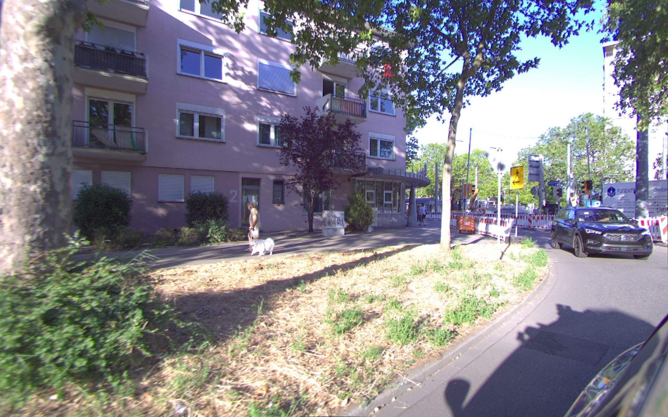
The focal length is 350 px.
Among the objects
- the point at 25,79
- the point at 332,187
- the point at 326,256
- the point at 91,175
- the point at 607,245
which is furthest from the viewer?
the point at 332,187

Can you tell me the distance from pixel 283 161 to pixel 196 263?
10676mm

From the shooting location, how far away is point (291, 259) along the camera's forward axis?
333 inches

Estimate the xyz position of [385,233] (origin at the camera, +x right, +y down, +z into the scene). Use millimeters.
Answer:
(2754, 1377, 17026)

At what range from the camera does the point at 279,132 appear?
60.3 ft

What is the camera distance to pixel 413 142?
4638 cm

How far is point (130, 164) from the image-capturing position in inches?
570

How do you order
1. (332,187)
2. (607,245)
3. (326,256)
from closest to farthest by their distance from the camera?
(326,256) → (607,245) → (332,187)

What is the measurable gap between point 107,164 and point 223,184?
15.4ft

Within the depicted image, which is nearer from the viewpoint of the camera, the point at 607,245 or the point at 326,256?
the point at 326,256

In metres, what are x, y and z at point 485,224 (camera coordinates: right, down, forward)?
(8.88, 1.08, 19.71)

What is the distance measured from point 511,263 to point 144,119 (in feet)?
48.1

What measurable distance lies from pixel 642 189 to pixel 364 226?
742 inches

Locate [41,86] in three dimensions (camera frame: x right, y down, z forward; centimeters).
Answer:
(-226, -89, 271)

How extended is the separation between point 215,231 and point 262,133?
7.05 m

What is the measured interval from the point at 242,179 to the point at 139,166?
4.57 meters

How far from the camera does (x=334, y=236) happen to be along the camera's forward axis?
48.6 feet

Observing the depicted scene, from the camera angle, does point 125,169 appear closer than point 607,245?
No

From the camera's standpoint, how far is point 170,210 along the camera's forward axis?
602 inches

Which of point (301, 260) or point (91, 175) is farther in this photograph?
point (91, 175)

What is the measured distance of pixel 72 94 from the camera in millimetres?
2959

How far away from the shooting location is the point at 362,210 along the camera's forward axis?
17569 millimetres

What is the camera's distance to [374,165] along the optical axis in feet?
69.6
